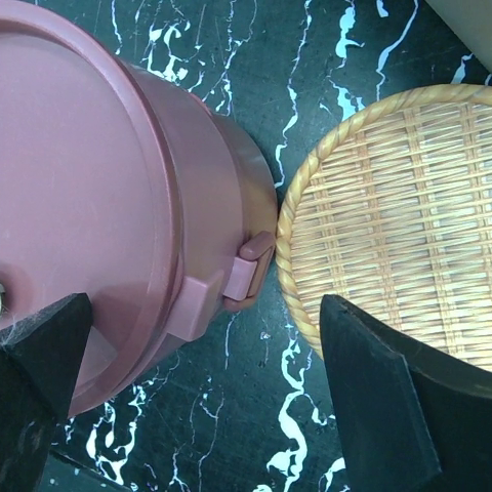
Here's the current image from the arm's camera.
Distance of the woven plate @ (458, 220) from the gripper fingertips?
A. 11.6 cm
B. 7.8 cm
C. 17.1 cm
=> C.
